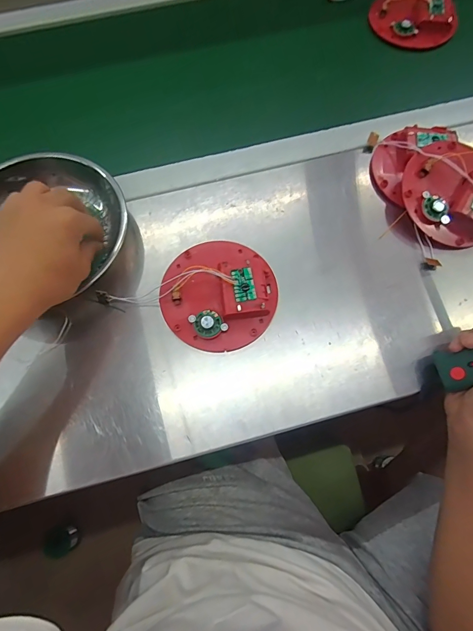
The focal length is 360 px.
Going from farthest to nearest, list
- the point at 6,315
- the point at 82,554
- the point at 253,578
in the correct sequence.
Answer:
the point at 82,554 > the point at 253,578 > the point at 6,315

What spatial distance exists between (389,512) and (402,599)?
9.8cm

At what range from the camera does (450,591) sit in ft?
1.082

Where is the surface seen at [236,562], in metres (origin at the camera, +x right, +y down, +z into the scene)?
(0.000, 0.259, 0.370)

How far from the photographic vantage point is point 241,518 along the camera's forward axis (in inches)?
17.03

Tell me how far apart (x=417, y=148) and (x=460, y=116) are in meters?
0.183

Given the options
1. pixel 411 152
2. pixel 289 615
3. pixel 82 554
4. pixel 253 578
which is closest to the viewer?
pixel 289 615

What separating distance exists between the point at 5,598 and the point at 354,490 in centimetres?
83.7

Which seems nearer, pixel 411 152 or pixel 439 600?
pixel 439 600

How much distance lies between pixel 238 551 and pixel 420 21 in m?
0.719

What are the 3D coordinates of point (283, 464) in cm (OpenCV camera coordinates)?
(6.8, 21.5, 51.4)

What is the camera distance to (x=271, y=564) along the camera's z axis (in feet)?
1.221

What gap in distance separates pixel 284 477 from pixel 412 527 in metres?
0.163

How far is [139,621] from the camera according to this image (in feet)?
1.134

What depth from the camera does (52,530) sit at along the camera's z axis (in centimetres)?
89.8

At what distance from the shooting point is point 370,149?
460mm

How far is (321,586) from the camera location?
0.363m

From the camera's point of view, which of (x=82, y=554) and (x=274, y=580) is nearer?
(x=274, y=580)

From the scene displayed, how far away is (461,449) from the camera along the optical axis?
32.7 centimetres

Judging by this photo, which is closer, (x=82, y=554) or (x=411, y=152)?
(x=411, y=152)

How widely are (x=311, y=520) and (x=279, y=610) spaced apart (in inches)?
5.81

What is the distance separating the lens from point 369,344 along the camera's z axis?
1.203ft

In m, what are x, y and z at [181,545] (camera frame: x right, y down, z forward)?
(-0.062, 0.260, 0.399)
